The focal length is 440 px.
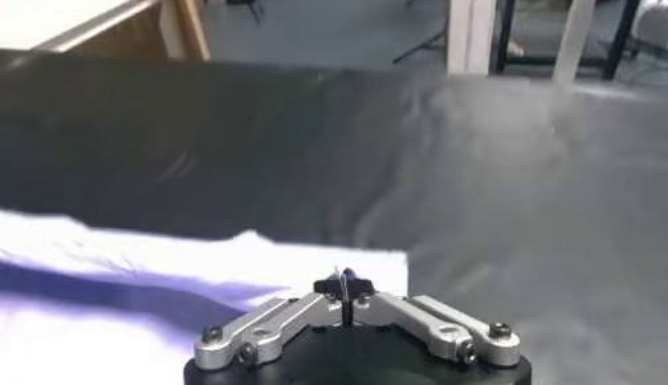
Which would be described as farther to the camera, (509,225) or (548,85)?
(548,85)

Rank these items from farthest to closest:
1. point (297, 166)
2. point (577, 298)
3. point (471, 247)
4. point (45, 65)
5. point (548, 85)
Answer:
point (45, 65), point (548, 85), point (297, 166), point (471, 247), point (577, 298)

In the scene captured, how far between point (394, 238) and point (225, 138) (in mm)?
235

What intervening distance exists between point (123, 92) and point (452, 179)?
1.528 ft

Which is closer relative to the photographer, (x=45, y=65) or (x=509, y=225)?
(x=509, y=225)

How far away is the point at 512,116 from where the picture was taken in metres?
0.476

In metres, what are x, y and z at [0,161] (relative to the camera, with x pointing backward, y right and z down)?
(-0.489, -0.386, -0.036)

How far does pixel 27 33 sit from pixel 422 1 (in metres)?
3.020

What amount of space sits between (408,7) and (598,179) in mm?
3204

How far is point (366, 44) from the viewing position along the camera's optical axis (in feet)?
9.185

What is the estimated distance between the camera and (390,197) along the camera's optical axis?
1.296ft

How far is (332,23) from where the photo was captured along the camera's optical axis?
3125mm

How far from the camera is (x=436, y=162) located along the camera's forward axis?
427 mm

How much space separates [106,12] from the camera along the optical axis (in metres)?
1.019

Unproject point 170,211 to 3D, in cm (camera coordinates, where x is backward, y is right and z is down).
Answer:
(-40.1, -15.2, 1.8)

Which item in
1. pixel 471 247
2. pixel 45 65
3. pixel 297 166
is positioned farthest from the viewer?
pixel 45 65

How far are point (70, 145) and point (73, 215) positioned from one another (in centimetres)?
13.9

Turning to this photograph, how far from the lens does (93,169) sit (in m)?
0.463

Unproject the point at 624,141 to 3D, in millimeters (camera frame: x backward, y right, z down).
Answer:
(-429, 283, -50)

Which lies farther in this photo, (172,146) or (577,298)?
(172,146)

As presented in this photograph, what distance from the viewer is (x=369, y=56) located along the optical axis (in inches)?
104.40

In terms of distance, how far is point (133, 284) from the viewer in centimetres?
32.5

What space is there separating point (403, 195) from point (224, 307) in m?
0.184
